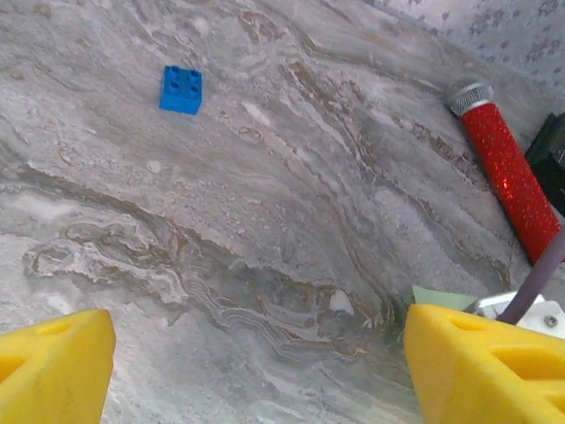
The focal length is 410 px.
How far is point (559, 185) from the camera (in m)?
0.476
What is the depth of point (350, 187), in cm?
37.8
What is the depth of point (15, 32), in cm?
31.8
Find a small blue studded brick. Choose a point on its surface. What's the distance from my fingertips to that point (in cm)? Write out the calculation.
Where the fingertips would meet: at (257, 329), depth ≈ 9.3 cm
Small blue studded brick: at (181, 90), depth ≈ 33.0 cm
Ahead = object depth − fingertip depth = 33.0 − 9.3 = 23.7 cm
Right of the fingertips ≈ -5.8 cm
Down from the fingertips ≈ -10.6 cm
Straight-line distance = √(ahead² + right² + down²) = √(23.7² + (-5.8)² + (-10.6)²) = 26.6 cm
